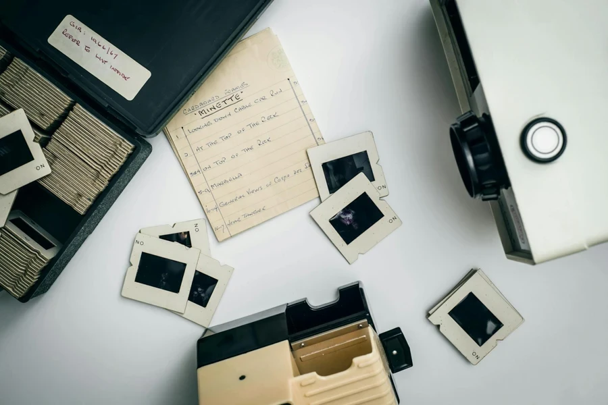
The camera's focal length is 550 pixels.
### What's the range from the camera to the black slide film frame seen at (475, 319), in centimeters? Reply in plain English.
From the lens, the black slide film frame seen at (475, 319) is about 42.0 cm away.

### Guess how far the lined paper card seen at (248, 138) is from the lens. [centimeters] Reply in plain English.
From the lens, the lined paper card seen at (248, 138) is about 41.9 cm away.

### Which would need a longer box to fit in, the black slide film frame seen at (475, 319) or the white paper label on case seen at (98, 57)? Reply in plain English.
Size-wise, of the black slide film frame seen at (475, 319) and the white paper label on case seen at (98, 57), the bigger one is the white paper label on case.

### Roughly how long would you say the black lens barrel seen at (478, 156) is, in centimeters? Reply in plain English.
Measured end to end, the black lens barrel seen at (478, 156) is approximately 5.5 cm.

